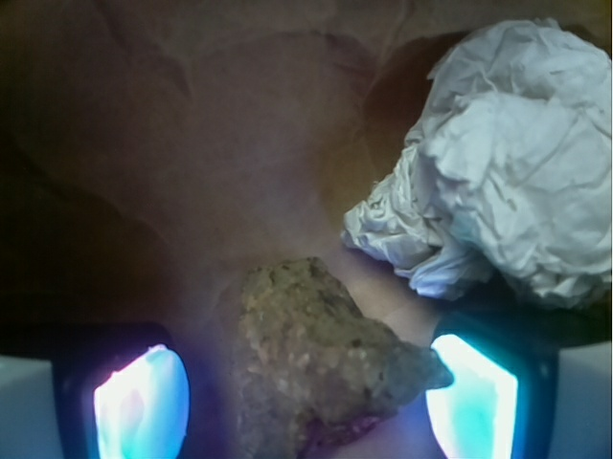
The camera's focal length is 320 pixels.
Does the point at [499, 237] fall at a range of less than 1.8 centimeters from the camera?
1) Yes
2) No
2)
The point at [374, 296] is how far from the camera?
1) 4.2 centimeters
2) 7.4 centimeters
2)
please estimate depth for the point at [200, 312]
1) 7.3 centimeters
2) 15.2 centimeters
1)
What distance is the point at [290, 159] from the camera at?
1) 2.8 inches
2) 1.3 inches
1)
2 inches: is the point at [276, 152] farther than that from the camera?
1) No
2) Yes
2)
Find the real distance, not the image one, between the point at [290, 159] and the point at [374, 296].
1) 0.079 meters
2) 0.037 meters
2)
